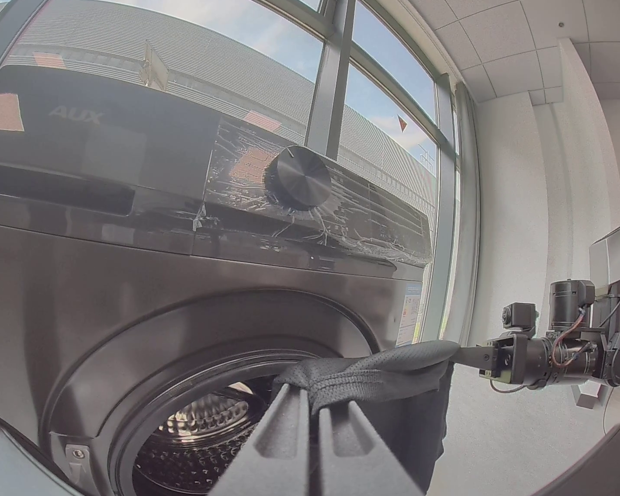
depth of pixel <447, 293> (centimetres) = 183
measured depth of pixel <200, 376> (centimetres) = 17
camera range to pixel <405, 169> (centimetres) = 149
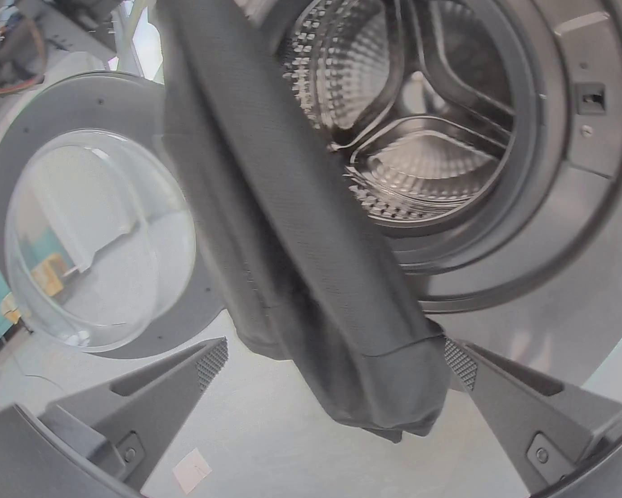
depth of pixel <326, 86> (centimetres) = 47
measured depth of pixel <310, 81> (centimetres) = 46
camera range to pixel <386, 157> (centimetres) = 49
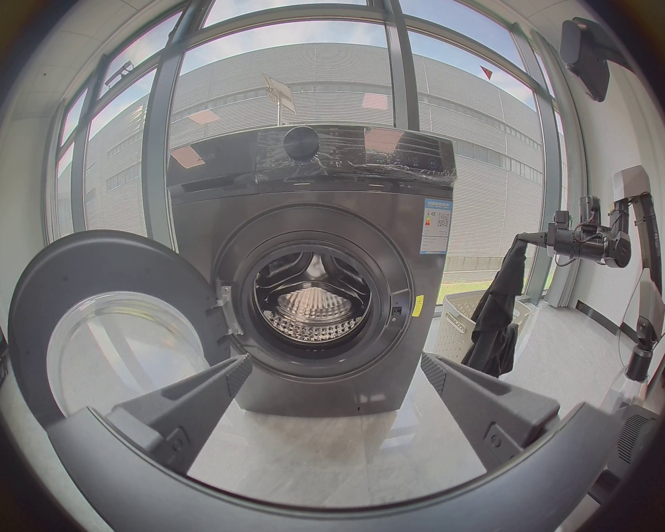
depth of pixel <307, 126> (centimetres) = 27
measured depth of pixel <390, 349> (centimetres) = 43
camera range to pixel <347, 236> (centimetres) = 34
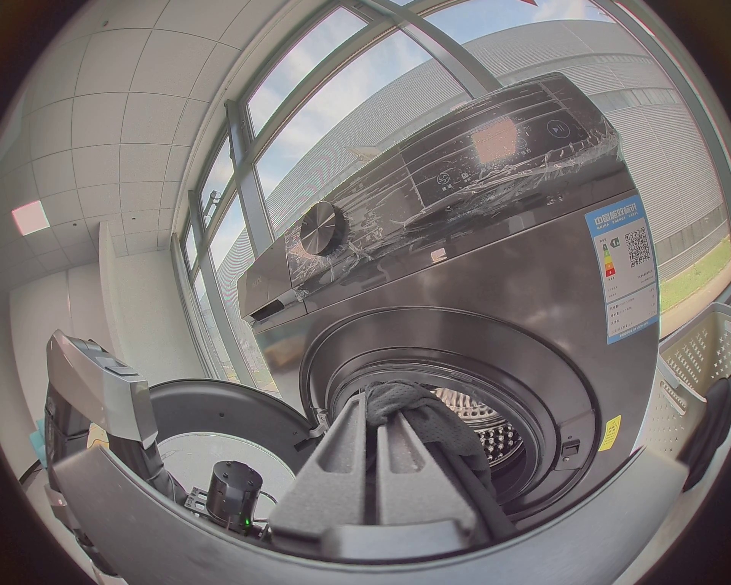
depth of pixel <214, 151> (centimetres) = 172
measured depth of pixel <214, 356> (centimetres) = 296
camera range to pixel <238, 146> (centimetres) = 131
